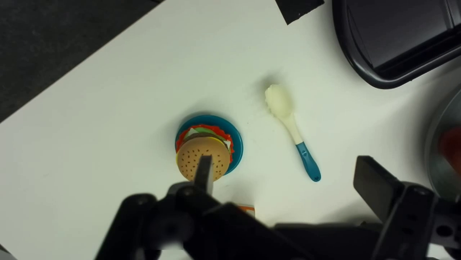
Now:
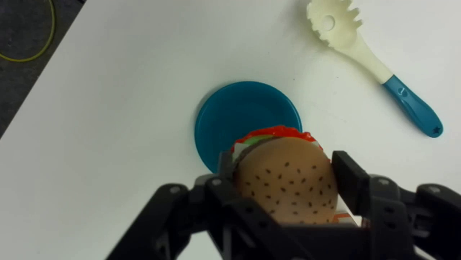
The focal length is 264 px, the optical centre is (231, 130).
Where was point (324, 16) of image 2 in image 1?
[275, 96]
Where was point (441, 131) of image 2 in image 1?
[319, 179]
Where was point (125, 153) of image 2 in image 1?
[124, 132]
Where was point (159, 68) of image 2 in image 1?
[164, 88]
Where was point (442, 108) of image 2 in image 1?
[325, 167]
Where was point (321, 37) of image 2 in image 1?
[269, 107]
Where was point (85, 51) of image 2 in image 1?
[116, 60]
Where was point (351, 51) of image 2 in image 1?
[284, 121]
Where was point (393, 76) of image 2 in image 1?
[302, 142]
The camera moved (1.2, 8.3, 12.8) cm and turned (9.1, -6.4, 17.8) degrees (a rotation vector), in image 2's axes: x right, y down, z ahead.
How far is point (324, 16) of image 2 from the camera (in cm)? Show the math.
Same point in image 1: (275, 96)
Lens distortion: small
With the camera's turn undone = (275, 96) rotated by (-9.1, 6.4, -17.8) degrees = (299, 121)
Parallax in y = 121 - 16 = 105 px
Pixels from centre = 121 - 130 = -9 px
Depth = (focal length * move down - pixels from centre * move ahead) / parallax = (264 * 8.3 - (-9) * 12.8) / 105 = (2191.2 - (-115.2)) / 105 = 2306.4 / 105 = 22.0 cm
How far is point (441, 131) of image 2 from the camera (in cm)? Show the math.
Same point in image 1: (319, 179)
Lens distortion: small
With the camera's turn undone = (319, 179) rotated by (-9.1, 6.4, -17.8) degrees = (375, 190)
Parallax in x = 375 - 441 = -66 px
Pixels from centre = 375 - 231 = 144 px
Depth = (focal length * move right - pixels from centre * move ahead) / parallax = (264 * 1.2 - 144 * 12.8) / (-66) = (316.8 - 1843.2) / (-66) = -1526.4 / (-66) = 23.1 cm
